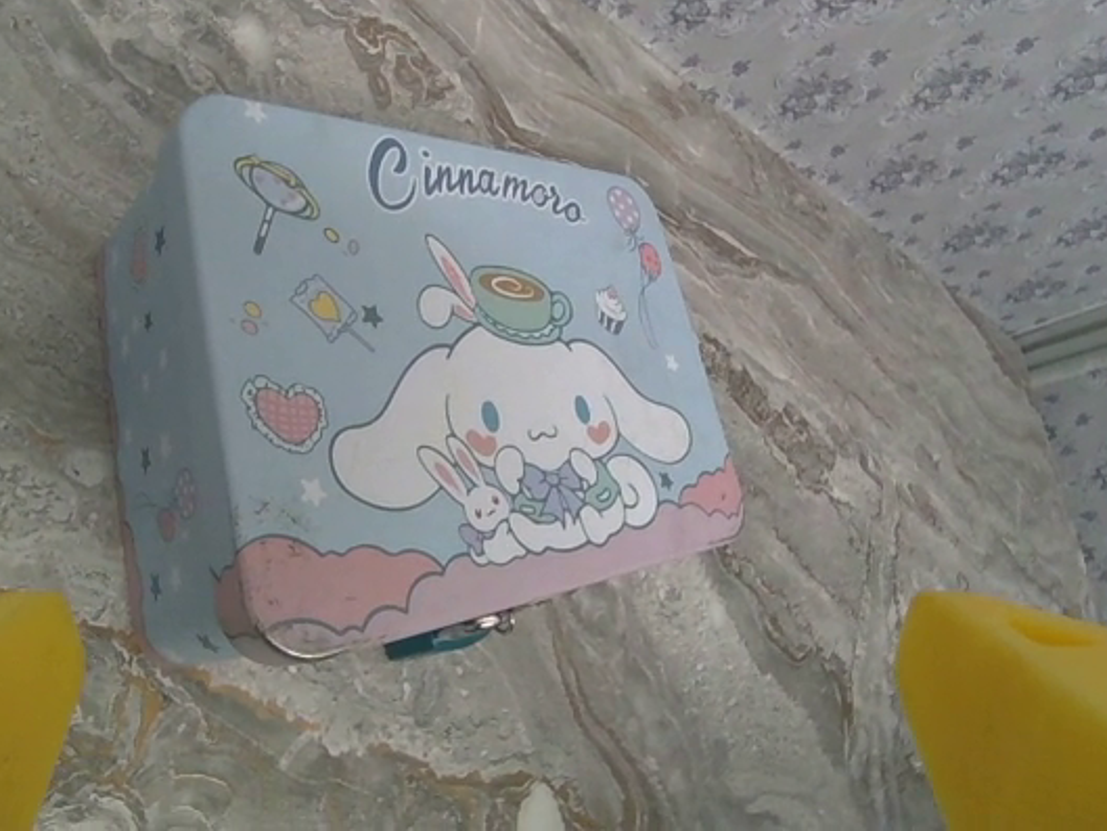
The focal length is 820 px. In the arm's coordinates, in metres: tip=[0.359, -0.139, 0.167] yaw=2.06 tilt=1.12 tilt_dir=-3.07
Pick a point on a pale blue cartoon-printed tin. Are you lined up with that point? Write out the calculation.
Pale blue cartoon-printed tin: at (423, 371)
Spot straight below the gripper: (88, 720)
Error right in the image ~ 0.040 m
Error up in the image ~ 0.076 m
Image right, in the arm's axes = (cos(yaw), sin(yaw)) = (cos(2.06), sin(2.06)) = (-0.470, 0.883)
Image up, in the arm's axes = (-sin(yaw), cos(yaw)) = (-0.883, -0.470)
Move = error right * image right + error up * image up = 0.040 * (-0.470, 0.883) + 0.076 * (-0.883, -0.470) = (-0.086, 0.000) m
New position = tip + move = (0.359, -0.139) + (-0.086, 0.000) = (0.273, -0.139) m
Length of the move = sqrt((-0.086)**2 + 0.000**2) = 0.086 m
Lined up (within 0.02 m)? 0.086 >= 0.02, so no
